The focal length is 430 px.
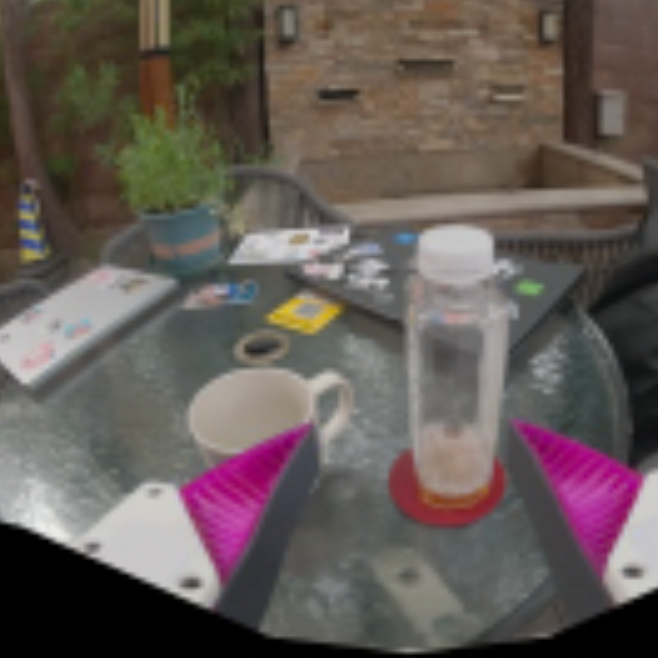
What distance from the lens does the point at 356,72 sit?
3064mm

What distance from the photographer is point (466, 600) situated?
0.738 feet

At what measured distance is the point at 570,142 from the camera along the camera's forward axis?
3324 millimetres

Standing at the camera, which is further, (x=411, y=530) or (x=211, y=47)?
(x=211, y=47)

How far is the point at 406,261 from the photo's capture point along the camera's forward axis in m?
0.618

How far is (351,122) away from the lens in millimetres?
3285

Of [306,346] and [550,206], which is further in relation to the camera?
[550,206]

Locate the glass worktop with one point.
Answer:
[77, 451]

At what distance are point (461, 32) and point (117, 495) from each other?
3.823 meters

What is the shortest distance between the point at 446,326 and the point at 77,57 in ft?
12.597

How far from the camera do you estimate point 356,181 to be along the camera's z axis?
11.533 feet

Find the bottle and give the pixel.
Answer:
(456, 371)

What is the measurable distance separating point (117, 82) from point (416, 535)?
2834 mm

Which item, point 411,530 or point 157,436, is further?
point 157,436

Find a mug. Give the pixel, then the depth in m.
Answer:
[261,416], 0.360 m

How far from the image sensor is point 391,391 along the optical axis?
0.426m

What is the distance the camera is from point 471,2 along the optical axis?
2.720m

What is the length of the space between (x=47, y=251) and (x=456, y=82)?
11.795ft

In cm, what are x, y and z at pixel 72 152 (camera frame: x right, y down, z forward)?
(-240.4, -141.5, 316.2)

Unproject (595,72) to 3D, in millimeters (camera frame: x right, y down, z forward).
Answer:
(2527, -2450, 3090)
